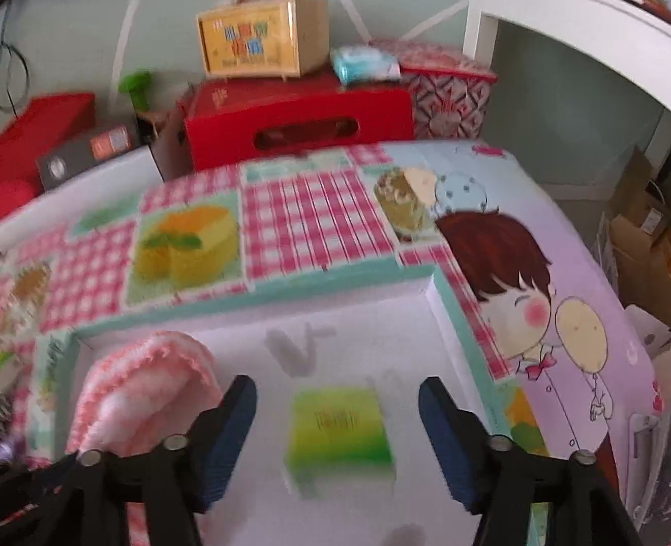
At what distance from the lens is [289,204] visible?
293 millimetres

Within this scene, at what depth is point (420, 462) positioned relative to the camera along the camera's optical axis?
15.4cm

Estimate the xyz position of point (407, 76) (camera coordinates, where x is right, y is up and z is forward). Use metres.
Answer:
(0.116, 0.324, 0.430)

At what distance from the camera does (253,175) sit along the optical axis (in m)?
0.325

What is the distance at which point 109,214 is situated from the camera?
30.3 centimetres

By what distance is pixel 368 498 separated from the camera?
14.2 centimetres

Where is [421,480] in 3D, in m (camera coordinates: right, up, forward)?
(0.051, -0.119, 0.147)

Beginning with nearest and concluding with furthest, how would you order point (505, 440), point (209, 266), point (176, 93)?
point (505, 440), point (209, 266), point (176, 93)

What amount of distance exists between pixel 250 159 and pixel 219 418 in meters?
0.395

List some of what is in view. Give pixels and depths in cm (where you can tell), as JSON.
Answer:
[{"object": "box floor", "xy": [379, 326], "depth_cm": 21.1}, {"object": "green tissue packet", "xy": [338, 432]}]

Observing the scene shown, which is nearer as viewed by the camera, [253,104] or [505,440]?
[505,440]

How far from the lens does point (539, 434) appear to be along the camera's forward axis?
0.500ft

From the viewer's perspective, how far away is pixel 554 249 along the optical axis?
246mm

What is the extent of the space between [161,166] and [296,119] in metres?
0.198

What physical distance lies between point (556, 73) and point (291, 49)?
0.776m

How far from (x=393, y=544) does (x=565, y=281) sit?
0.808ft

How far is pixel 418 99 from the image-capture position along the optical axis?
0.469 m

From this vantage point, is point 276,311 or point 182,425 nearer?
point 182,425
